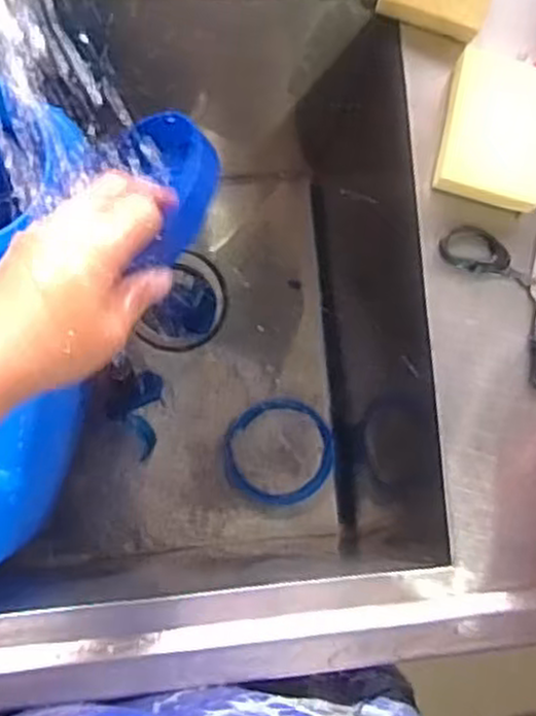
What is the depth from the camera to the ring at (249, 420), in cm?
89.0
